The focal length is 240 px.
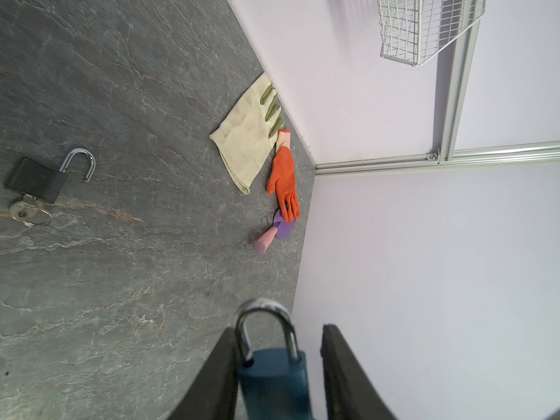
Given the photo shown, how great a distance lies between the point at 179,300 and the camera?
341 millimetres

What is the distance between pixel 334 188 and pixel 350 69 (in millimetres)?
378

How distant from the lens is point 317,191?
861 mm

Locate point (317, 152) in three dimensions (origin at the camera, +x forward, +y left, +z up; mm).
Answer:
(832, -133, 191)

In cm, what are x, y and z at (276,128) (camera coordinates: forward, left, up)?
(56.1, 0.8, 18.2)

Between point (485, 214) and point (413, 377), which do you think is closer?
point (413, 377)

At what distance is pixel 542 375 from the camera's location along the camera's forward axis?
19.03 inches

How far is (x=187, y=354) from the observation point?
0.354 meters

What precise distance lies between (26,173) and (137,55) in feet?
0.588

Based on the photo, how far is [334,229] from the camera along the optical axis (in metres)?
0.779

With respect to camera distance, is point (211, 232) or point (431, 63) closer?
point (211, 232)

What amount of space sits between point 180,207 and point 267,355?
297mm

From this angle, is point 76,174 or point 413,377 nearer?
point 76,174

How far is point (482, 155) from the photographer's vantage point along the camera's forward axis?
2.191 feet

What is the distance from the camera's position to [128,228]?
11.00 inches

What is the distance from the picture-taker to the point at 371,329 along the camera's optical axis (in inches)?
24.75

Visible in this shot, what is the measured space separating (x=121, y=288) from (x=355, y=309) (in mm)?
580
